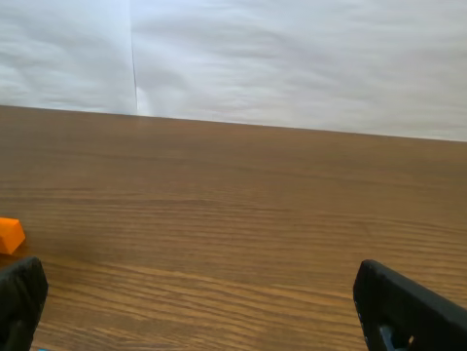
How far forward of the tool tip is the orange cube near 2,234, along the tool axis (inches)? 7.1 inches
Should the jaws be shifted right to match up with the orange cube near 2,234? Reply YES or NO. NO
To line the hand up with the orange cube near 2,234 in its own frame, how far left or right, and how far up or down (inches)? 8.0 inches left / 5.1 inches down
